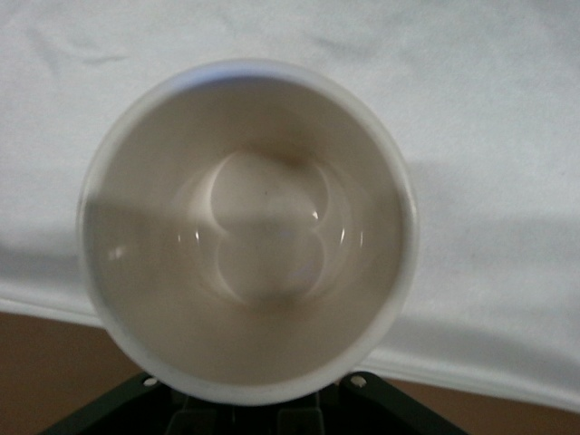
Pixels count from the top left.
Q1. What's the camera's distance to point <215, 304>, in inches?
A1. Roughly 6.2 inches.

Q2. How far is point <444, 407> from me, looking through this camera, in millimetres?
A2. Roughly 228 millimetres.

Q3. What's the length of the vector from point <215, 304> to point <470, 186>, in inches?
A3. Roughly 6.8 inches.

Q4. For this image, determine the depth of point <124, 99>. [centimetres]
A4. Roughly 22.0 centimetres.

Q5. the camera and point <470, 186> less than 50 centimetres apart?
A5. Yes.

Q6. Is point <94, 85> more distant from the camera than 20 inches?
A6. No.

